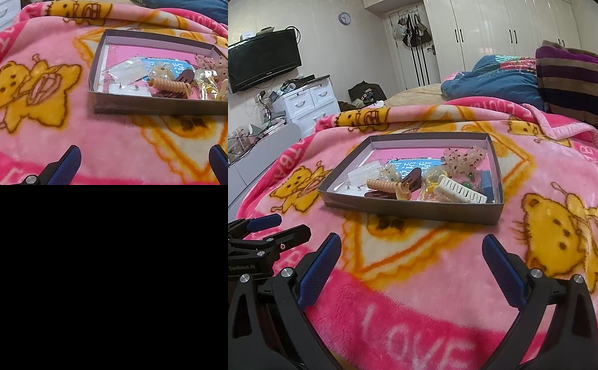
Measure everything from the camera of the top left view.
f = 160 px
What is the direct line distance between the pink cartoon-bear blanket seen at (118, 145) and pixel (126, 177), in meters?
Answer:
0.043 m
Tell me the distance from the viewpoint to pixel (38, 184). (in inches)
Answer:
2.7 in
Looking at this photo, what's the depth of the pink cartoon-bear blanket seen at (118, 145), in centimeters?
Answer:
18.3 cm
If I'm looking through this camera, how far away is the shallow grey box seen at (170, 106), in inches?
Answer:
8.0 in
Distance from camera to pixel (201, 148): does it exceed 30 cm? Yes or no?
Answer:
no
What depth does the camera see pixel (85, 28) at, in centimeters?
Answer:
45.6 cm
